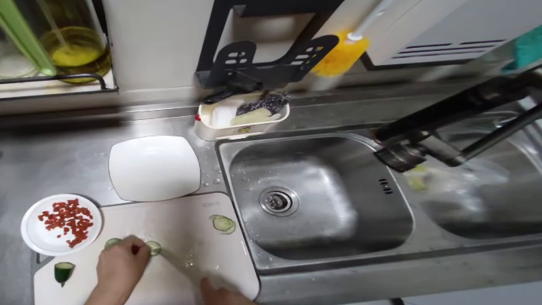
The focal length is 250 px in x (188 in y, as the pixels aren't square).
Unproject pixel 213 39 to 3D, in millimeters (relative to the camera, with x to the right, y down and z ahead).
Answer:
(-83, -220, 387)

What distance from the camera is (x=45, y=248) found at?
11.99 inches

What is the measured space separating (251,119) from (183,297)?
458 mm

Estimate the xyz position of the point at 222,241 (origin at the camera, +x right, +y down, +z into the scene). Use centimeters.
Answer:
(-8.0, 21.8, 45.7)

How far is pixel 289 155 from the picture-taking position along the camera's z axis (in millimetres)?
787

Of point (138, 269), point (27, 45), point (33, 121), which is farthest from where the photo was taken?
point (33, 121)

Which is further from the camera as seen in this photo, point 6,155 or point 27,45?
point 6,155

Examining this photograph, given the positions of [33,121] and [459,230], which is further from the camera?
[459,230]

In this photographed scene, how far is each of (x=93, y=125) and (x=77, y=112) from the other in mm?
50

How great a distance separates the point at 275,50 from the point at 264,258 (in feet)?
1.65

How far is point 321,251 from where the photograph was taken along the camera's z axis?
2.443 ft

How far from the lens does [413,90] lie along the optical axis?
0.81m

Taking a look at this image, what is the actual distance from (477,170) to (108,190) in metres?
0.94

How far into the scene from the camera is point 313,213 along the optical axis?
78.6cm

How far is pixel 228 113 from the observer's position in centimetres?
53.4

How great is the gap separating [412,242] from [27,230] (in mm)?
765

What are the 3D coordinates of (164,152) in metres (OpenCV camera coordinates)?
(-0.203, -0.005, 0.476)

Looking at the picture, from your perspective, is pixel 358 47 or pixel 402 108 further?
pixel 402 108

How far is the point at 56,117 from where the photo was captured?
439mm

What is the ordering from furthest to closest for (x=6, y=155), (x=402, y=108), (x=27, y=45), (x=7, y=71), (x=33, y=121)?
(x=402, y=108) → (x=33, y=121) → (x=6, y=155) → (x=7, y=71) → (x=27, y=45)

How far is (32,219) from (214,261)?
1.171 feet

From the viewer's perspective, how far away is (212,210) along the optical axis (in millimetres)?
477

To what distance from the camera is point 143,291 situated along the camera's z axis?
14.24 inches
